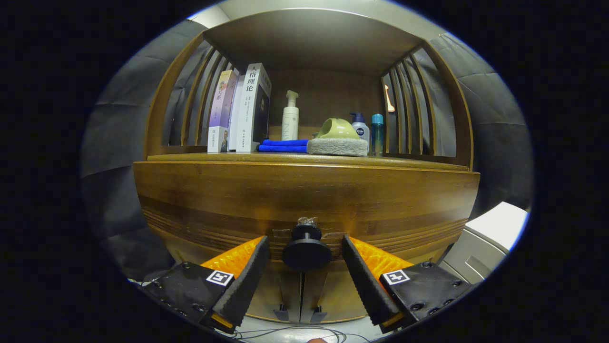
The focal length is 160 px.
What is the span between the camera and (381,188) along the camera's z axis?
0.141 meters

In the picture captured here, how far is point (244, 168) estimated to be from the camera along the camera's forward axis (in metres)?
0.137

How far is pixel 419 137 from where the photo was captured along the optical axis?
0.301m

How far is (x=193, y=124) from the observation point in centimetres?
27.4

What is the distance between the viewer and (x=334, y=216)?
145 millimetres

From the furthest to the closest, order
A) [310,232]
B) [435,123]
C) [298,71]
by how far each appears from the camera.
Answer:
[298,71], [435,123], [310,232]

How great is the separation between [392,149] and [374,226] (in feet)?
1.318

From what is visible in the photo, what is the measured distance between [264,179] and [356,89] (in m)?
0.534

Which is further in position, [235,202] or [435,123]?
[435,123]

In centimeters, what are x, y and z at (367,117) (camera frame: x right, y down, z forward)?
(20.6, -24.2, 47.9)

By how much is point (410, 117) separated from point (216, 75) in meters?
0.555

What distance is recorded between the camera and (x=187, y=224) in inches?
5.86

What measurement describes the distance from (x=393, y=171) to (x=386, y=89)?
503 mm

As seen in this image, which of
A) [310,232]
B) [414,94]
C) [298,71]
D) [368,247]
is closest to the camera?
[368,247]

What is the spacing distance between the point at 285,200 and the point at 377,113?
0.515m

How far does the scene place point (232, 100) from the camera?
0.306 meters

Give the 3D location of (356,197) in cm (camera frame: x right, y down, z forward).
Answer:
(4.6, 2.2, 14.3)

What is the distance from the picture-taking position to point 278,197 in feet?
0.465

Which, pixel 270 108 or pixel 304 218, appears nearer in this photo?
pixel 304 218

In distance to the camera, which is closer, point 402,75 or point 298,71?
point 402,75

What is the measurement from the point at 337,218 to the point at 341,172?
0.052 metres

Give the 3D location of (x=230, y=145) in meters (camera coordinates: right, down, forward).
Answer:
(-0.186, -0.090, 0.333)

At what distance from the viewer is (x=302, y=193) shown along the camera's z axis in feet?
0.463
